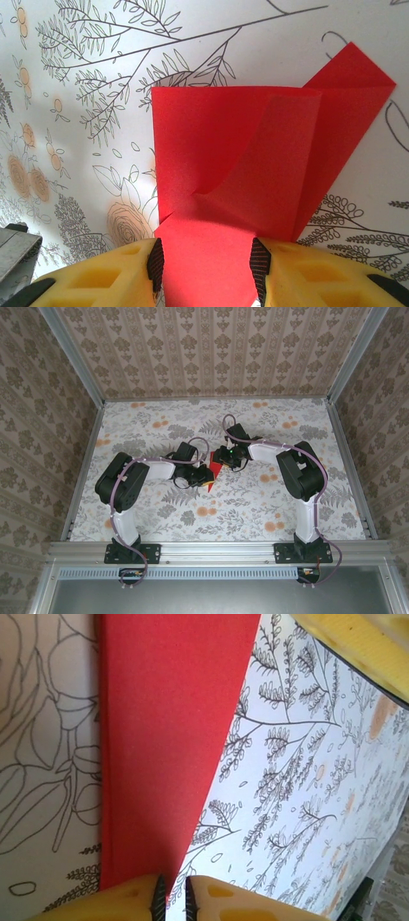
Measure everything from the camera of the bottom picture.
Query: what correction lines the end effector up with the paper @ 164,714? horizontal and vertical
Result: Move 0 cm left and 5 cm up.
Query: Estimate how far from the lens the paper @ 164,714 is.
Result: Looks like 8 cm.
